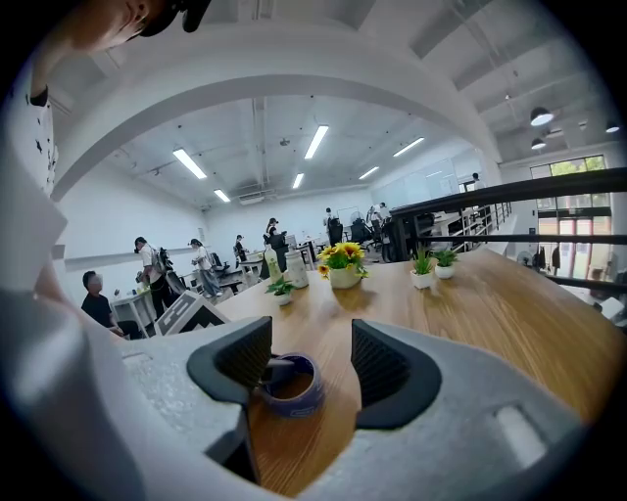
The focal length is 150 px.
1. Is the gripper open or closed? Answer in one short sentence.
The gripper is open.
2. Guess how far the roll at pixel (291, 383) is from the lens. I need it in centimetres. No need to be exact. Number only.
19
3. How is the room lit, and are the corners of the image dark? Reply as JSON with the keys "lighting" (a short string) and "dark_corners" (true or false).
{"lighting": "bright, with ceiling lights switched on and daylight from a window", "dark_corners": true}
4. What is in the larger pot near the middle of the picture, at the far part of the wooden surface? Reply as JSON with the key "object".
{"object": "yellow sunflower-like flowers with green leaves"}
